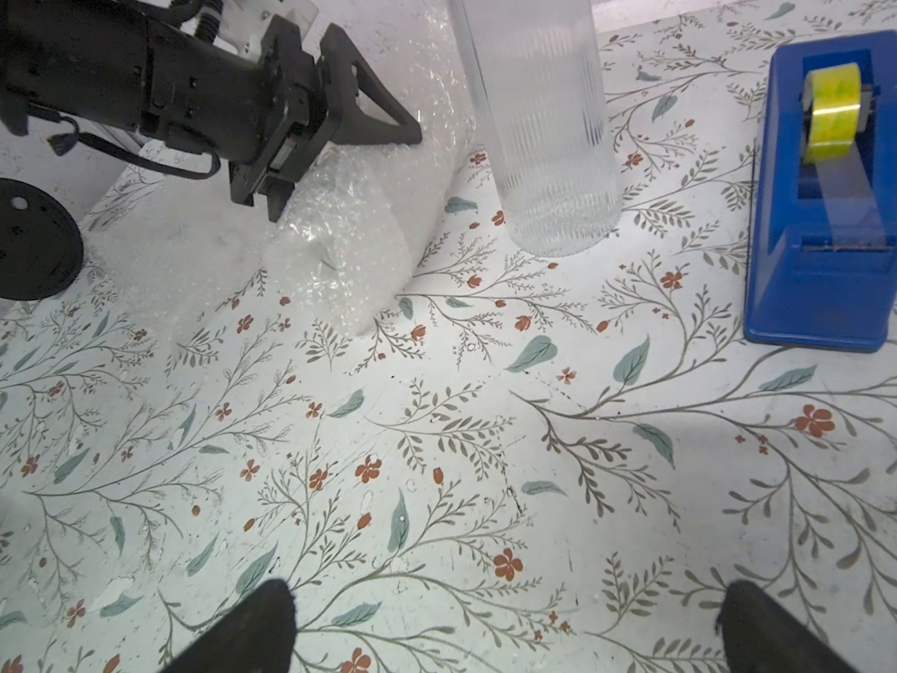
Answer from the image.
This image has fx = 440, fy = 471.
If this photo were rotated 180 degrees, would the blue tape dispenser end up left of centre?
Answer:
yes
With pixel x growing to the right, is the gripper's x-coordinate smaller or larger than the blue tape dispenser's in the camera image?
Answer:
smaller
